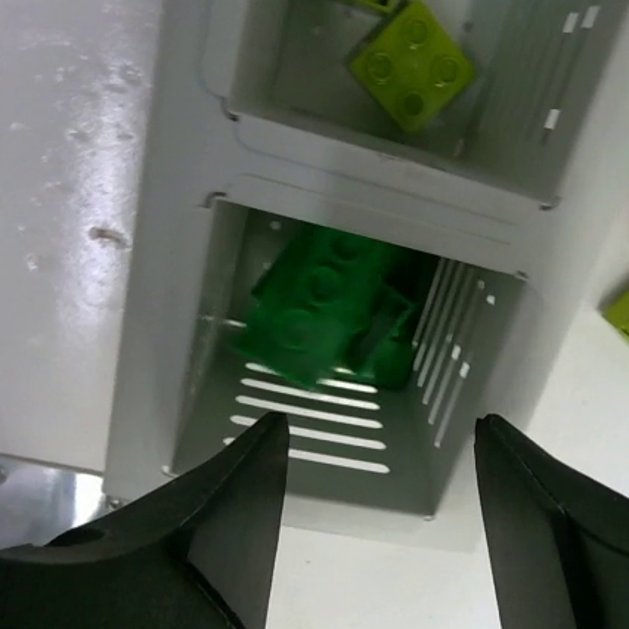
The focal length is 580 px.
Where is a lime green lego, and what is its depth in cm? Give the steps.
Position in the image: (412, 68)
Opposite edges: (381, 31), (446, 103)
Size in the image = sqrt((446 - 381)^2 + (103 - 31)^2) = 97 px
Physical size ≈ 3.2 cm
Distance = focal length * physical size / size in the image = 580 * 3.2 / 97 = 19.1 cm
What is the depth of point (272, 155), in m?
0.12
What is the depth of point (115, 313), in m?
0.26
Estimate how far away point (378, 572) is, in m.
0.34
